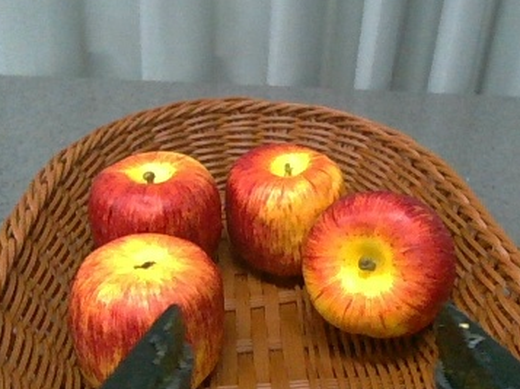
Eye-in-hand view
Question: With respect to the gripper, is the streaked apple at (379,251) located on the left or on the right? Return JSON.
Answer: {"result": "right"}

